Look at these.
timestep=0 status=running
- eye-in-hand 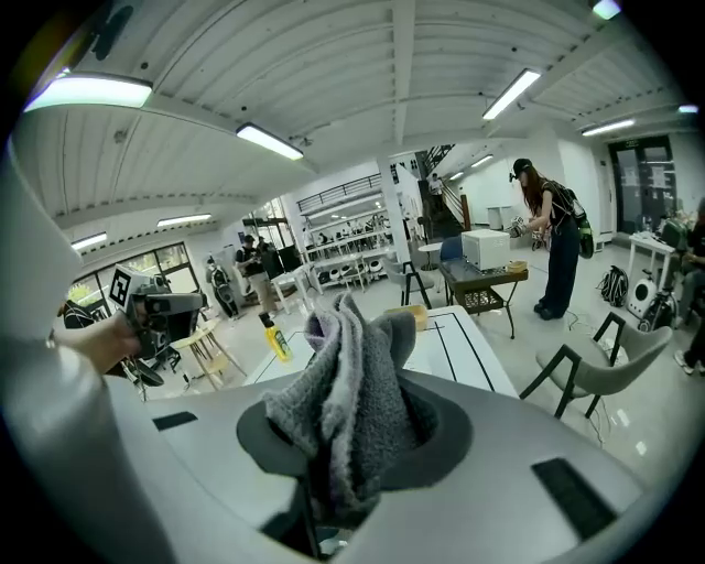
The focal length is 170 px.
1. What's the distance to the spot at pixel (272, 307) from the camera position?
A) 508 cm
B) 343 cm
B
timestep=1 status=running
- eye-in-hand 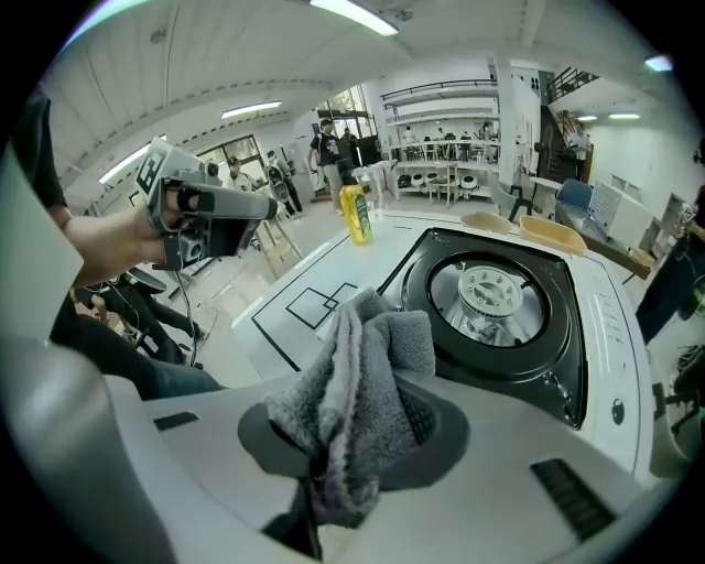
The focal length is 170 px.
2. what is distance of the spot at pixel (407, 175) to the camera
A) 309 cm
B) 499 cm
A
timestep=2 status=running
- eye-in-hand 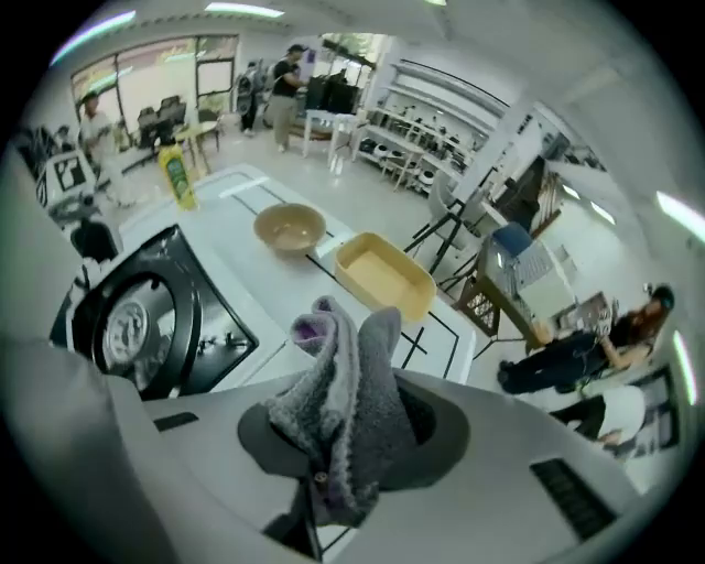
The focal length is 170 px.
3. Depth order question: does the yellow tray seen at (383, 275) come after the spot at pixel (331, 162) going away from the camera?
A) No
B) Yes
A
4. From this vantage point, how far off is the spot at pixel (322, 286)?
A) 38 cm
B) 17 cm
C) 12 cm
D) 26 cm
D
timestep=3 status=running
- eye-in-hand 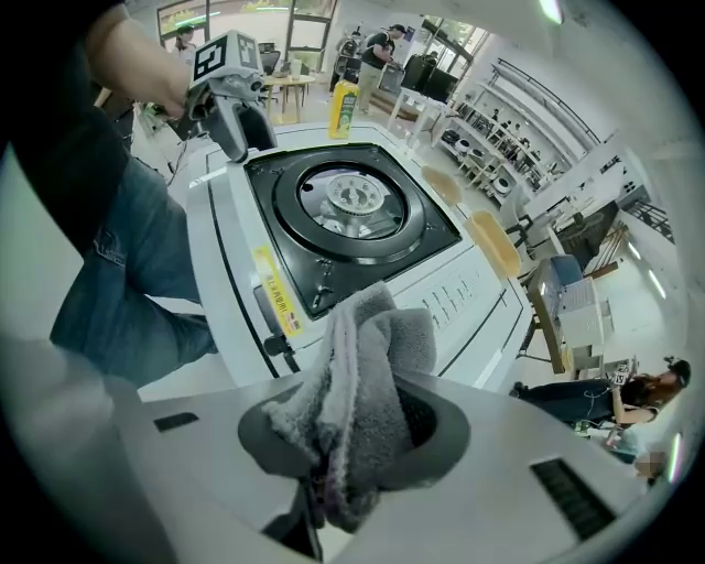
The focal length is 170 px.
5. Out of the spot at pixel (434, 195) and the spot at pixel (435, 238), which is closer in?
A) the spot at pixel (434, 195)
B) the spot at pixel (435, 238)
B
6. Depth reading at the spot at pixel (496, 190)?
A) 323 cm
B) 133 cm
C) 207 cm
C
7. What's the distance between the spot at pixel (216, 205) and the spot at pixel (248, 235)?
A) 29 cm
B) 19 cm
B
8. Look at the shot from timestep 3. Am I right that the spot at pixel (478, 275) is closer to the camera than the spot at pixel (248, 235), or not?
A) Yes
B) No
B
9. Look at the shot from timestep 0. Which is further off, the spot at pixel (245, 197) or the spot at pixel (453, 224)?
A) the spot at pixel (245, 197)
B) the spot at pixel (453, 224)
A
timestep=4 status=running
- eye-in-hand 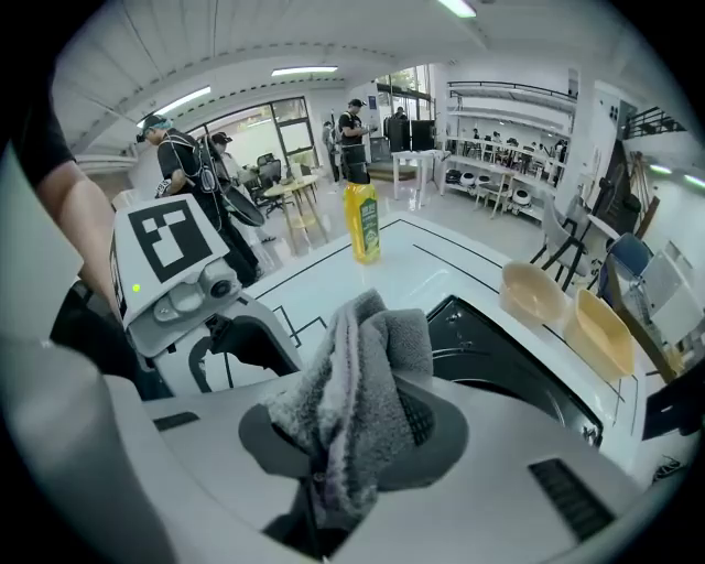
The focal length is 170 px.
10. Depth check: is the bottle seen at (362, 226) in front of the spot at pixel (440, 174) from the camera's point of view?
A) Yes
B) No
A
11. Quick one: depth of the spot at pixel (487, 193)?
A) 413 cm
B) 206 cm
B
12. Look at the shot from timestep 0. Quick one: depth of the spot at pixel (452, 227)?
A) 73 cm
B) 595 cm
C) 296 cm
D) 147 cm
C
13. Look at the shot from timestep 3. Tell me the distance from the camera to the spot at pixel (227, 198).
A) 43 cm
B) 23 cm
B
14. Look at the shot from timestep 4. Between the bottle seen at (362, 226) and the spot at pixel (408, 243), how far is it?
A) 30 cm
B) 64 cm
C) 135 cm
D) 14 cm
D
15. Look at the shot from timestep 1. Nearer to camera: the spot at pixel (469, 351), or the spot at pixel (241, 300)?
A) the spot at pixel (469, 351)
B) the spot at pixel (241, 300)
A
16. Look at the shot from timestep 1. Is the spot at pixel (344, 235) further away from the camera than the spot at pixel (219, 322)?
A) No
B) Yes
A
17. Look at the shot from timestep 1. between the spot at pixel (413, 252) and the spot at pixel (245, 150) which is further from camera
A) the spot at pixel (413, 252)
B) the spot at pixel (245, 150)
B
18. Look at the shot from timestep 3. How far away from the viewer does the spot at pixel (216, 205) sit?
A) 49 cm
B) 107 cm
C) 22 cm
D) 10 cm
C
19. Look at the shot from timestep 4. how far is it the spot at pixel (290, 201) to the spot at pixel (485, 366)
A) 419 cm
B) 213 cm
A
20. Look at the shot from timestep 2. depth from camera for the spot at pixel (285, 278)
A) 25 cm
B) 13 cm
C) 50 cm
A
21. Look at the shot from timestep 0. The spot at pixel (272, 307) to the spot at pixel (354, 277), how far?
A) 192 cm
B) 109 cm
A
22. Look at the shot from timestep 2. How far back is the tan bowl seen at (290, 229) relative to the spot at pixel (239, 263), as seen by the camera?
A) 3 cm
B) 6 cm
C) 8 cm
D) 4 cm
D
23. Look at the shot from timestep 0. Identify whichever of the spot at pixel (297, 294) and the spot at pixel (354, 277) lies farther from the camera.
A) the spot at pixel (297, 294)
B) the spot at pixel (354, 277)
A
